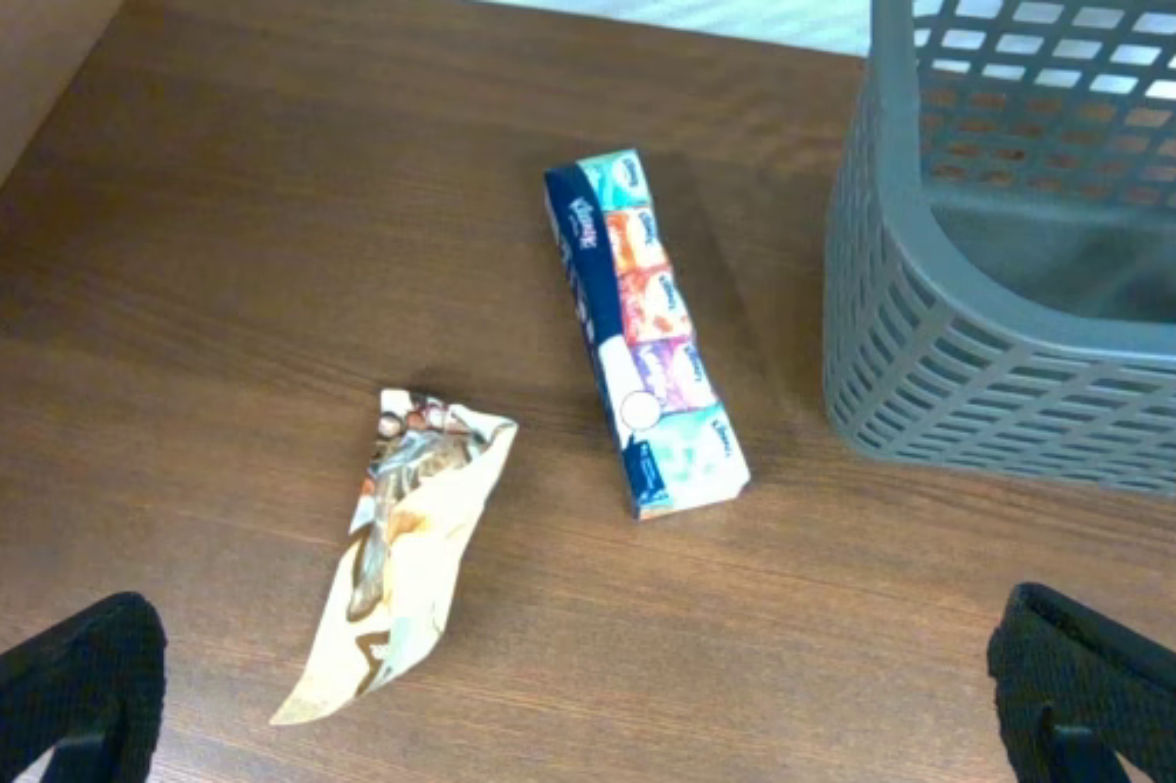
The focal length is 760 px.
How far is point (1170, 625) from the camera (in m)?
0.491
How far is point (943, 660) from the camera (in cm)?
48.1
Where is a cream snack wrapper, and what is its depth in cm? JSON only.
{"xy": [443, 445], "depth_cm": 47.9}
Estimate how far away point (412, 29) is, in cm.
70.6
